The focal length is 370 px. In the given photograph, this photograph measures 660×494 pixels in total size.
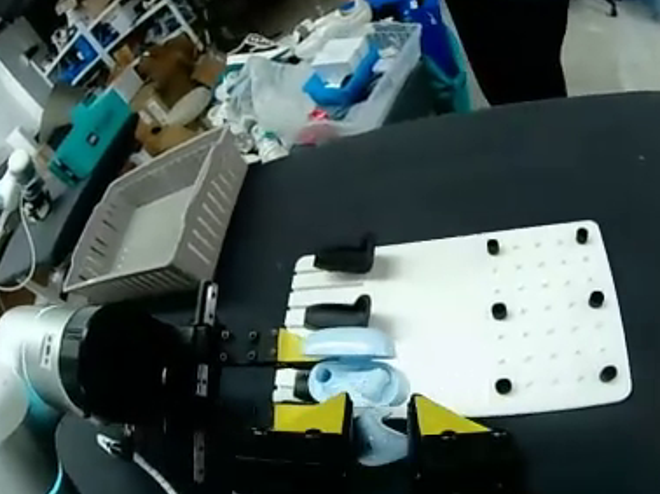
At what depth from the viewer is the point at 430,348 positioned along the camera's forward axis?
278mm

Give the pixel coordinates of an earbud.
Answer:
[379,435]

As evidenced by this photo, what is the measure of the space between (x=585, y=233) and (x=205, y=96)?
221.4 centimetres

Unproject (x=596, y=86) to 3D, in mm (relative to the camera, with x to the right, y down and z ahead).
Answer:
(1235, -797, 1298)

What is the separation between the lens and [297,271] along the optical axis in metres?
0.39

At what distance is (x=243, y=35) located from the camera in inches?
131.83

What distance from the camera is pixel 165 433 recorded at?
0.654ft

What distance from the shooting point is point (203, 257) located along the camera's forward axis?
0.45 m

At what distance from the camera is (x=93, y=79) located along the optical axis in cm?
336.2

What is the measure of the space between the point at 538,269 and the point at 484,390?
0.360ft

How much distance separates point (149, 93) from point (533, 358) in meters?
2.91

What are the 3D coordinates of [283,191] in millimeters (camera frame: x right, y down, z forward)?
(-63, -74, 487)

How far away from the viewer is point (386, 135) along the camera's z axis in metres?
0.46

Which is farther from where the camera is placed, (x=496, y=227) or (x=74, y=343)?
(x=496, y=227)

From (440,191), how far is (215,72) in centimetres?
278.3

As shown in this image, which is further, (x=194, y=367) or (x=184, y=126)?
(x=184, y=126)

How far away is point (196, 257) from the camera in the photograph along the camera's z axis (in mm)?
433

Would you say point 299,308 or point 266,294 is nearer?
point 299,308
